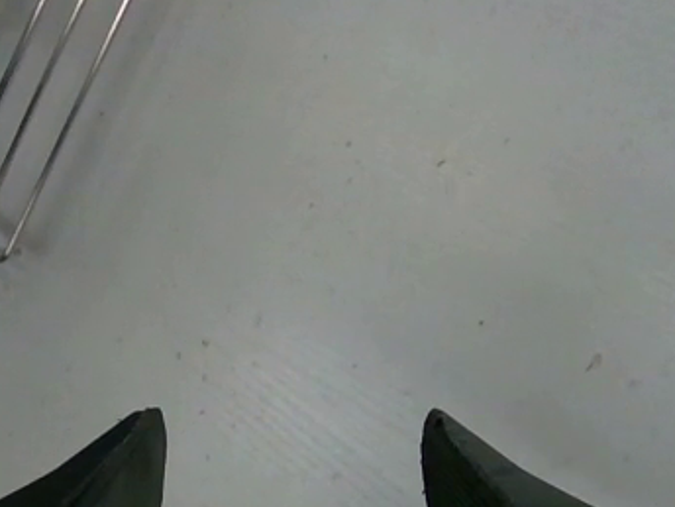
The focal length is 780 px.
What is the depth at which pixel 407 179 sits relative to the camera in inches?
13.00

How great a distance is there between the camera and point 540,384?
11.55 inches

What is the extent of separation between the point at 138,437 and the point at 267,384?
8.61 inches

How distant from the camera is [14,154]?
42.4 centimetres

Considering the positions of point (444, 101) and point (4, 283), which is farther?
point (4, 283)

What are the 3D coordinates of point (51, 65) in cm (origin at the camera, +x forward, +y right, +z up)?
(42.3, -15.7, 10.2)

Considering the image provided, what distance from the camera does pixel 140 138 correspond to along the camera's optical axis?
1.285ft

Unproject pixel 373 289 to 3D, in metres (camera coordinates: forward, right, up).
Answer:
(0.327, 0.015, -0.016)

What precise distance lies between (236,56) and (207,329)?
13.1 centimetres

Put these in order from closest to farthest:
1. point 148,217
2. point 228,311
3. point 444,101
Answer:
point 444,101
point 228,311
point 148,217

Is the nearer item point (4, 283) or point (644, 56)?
point (644, 56)

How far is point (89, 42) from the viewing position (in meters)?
0.416

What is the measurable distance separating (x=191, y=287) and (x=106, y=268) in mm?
53

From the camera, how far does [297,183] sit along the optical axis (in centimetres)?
35.1

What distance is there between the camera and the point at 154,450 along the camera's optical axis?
131 mm

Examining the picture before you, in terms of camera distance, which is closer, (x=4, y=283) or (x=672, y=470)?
(x=672, y=470)

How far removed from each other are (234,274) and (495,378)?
5.03 inches

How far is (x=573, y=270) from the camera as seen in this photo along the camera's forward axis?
0.974 feet

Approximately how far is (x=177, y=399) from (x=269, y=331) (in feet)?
0.188

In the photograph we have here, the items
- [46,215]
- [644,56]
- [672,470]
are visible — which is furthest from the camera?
[46,215]

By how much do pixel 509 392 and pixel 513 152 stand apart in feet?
0.310

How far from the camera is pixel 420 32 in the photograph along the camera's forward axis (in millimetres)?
340

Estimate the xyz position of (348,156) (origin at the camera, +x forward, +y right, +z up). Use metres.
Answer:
(0.343, 0.004, 0.042)
